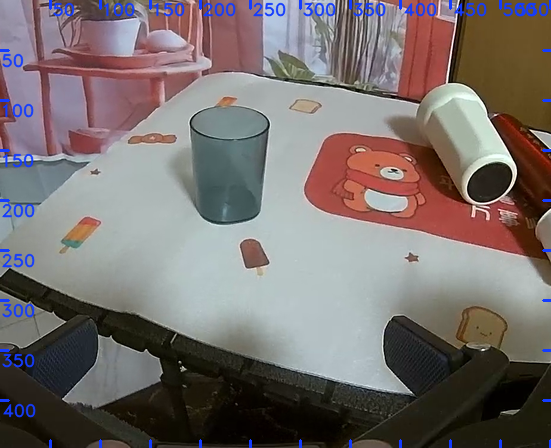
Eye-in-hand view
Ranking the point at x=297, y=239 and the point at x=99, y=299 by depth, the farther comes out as the point at x=297, y=239.
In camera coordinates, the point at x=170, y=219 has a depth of 16.1in.
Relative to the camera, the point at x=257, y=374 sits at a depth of 11.4in.
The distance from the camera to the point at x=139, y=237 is 15.3in.
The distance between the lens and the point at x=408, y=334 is 4.9in.
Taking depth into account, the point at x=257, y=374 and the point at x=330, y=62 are 27.8in apart.
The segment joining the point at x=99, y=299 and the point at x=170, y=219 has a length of 4.4in.
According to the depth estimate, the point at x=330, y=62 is 33.2in from the camera.
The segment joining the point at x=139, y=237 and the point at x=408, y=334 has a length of 12.2in.
